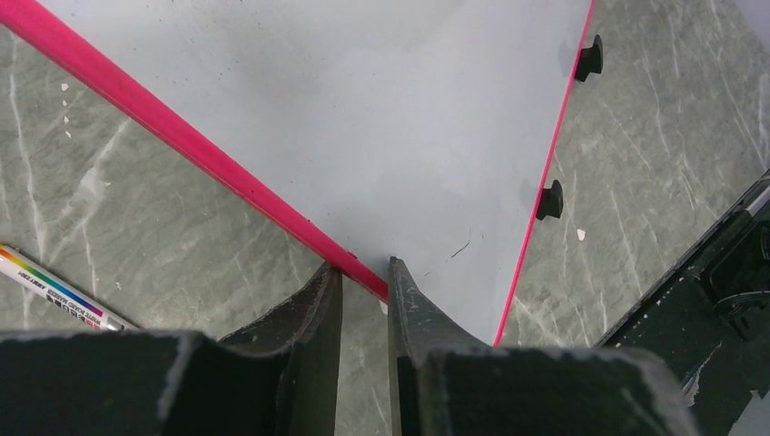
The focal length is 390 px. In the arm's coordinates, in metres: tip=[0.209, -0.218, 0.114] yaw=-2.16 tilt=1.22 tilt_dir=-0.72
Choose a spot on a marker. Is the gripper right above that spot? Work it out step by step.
Marker: at (20, 268)
Spot straight below the gripper: (368, 266)
Error right in the picture ≈ -0.149 m
Error up in the picture ≈ 0.006 m
Picture right, in the arm's axes = (cos(yaw), sin(yaw)) = (cos(-2.16), sin(-2.16)) = (-0.556, -0.831)
Picture up, in the arm's axes = (-sin(yaw), cos(yaw)) = (0.831, -0.556)
Move = error right × picture right + error up × picture up = -0.149 × (-0.556, -0.831) + 0.006 × (0.831, -0.556) = (0.088, 0.120) m
Target = tip + move = (0.209, -0.218) + (0.088, 0.120) = (0.297, -0.098) m
Length of the move = √(0.088² + 0.120²) = 0.149 m
Lined up (within 0.02 m)? 0.149 ≥ 0.02, so no
